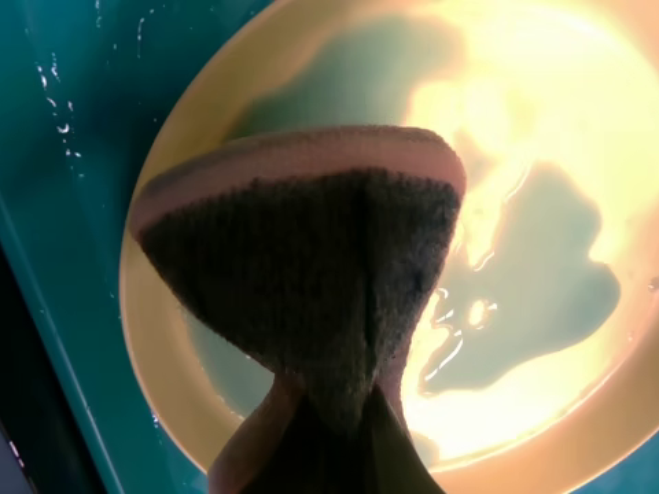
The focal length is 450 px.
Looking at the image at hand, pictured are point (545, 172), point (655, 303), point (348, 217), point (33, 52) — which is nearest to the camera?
point (348, 217)

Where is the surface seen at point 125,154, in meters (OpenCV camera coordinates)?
(-0.052, -0.024, 0.115)

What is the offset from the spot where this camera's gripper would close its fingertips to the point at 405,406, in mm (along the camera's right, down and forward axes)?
(25, 23, 62)

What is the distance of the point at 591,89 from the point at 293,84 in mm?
82

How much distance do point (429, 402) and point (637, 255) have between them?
8.6 centimetres

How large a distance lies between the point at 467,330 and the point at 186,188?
0.351ft

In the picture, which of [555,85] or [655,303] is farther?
[655,303]

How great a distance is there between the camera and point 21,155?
4.29 inches

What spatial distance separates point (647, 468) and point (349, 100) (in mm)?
209

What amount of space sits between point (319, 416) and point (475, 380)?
102 mm

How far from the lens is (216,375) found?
142mm

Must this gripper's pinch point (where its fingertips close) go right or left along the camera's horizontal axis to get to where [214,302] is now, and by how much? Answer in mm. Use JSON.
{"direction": "left", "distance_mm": 23}

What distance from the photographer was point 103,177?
11.7cm

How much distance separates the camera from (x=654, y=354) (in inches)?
6.21

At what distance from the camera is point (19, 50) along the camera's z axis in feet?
0.343

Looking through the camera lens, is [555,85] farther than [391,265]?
Yes

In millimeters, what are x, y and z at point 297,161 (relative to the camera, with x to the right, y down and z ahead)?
(-6, -15, 79)

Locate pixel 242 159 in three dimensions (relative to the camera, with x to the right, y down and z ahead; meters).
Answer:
(-0.016, -0.016, 0.081)

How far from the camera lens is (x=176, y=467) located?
0.508 feet

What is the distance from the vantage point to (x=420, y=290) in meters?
0.089

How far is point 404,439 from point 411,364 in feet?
0.283

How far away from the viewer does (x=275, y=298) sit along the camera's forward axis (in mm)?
79

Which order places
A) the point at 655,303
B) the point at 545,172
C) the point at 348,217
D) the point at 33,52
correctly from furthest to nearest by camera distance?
1. the point at 655,303
2. the point at 545,172
3. the point at 33,52
4. the point at 348,217

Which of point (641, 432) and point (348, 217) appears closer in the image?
point (348, 217)

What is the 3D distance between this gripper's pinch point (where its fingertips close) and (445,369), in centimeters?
7.2

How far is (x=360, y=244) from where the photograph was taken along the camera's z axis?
0.077 meters

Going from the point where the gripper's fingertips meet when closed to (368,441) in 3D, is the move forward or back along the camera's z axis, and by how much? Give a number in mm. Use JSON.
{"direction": "back", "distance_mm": 27}
